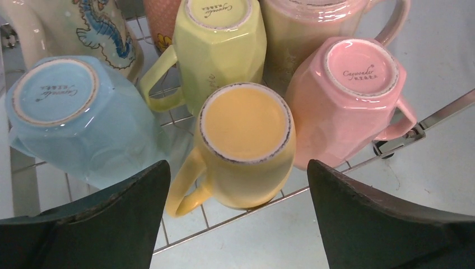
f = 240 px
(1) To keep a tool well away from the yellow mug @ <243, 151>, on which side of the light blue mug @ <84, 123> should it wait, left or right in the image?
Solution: Left.
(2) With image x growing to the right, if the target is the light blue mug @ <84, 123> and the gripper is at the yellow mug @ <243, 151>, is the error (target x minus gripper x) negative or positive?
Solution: Negative.
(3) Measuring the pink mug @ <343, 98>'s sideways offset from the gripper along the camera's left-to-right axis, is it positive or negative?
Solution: Positive.
